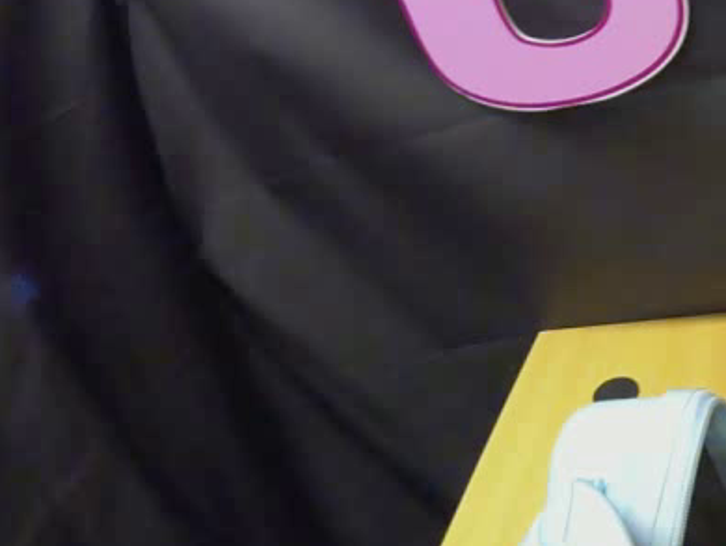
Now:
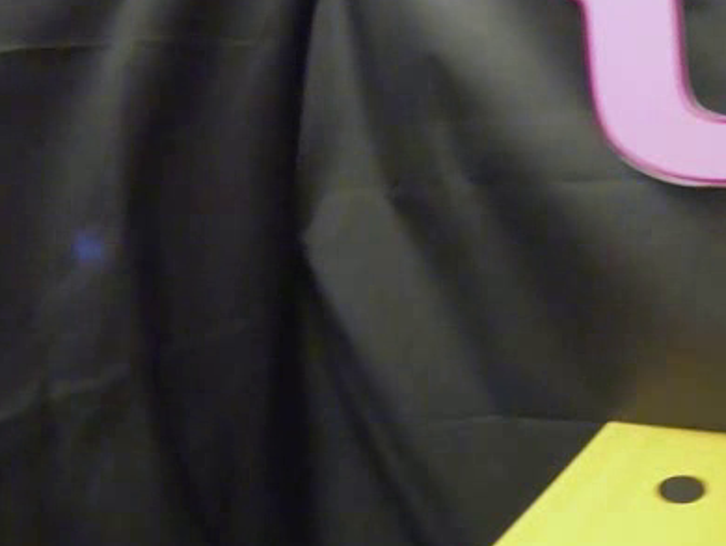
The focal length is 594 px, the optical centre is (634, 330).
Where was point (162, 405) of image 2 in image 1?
[149, 459]
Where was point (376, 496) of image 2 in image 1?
[361, 455]
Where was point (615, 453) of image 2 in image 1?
[551, 365]
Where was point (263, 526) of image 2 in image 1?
[276, 521]
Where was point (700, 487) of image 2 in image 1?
[633, 386]
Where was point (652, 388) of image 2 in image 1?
[568, 294]
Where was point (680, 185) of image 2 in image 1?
[533, 112]
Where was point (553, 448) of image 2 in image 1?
[496, 368]
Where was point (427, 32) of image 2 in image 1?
[240, 24]
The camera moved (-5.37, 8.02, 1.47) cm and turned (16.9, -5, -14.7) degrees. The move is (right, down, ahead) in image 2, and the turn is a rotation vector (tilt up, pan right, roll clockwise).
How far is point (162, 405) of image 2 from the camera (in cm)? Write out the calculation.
Match in image 1: (149, 459)
Lens distortion: too large to triangulate
Estimated depth ≈ 47.2 cm
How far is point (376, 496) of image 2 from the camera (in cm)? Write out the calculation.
Match in image 1: (361, 455)
Lens distortion: too large to triangulate
Estimated depth ≈ 76.1 cm
